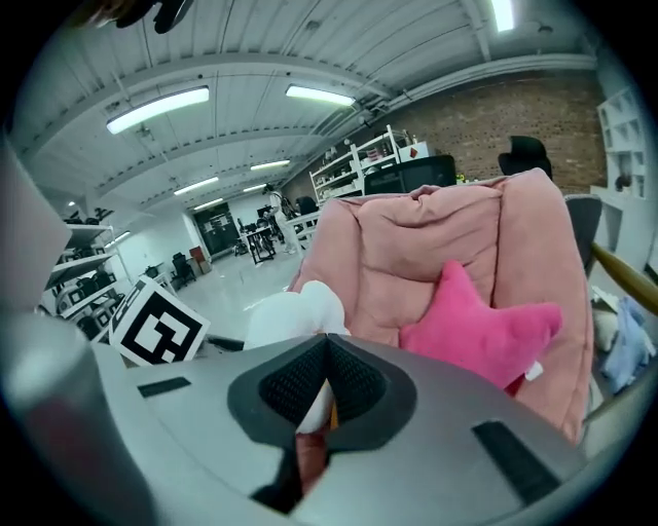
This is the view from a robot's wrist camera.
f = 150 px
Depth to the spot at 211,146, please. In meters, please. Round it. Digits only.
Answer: 2.1
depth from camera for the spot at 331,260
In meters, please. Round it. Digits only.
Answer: 0.4
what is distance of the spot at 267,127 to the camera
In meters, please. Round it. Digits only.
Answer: 2.6
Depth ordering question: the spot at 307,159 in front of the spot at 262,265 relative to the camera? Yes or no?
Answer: no
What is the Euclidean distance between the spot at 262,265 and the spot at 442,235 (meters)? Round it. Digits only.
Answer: 3.4
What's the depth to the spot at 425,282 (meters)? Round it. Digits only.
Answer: 0.4
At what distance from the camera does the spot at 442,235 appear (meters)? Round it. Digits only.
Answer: 0.3
